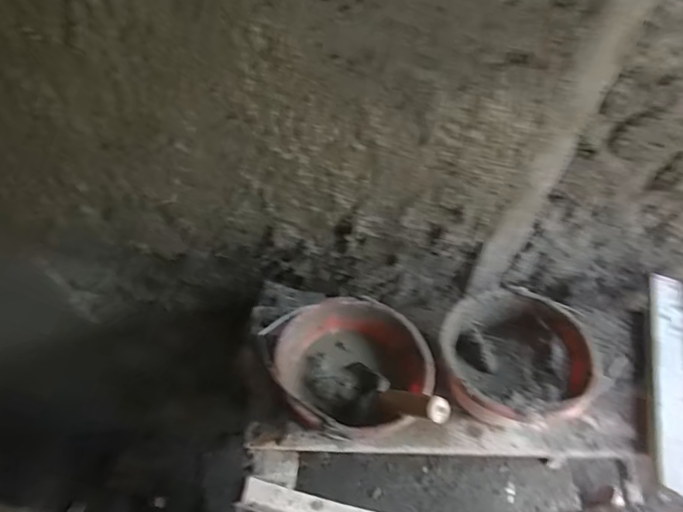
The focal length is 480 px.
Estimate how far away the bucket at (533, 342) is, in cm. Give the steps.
Edge pixels: (443, 381), (613, 381)
Actual size ≈ 29.6 cm
Size in the image = 613 - 443 = 170 px
Depth = focal length * actual size / size in the image = 480 * 29.6 / 170 = 83.6 cm
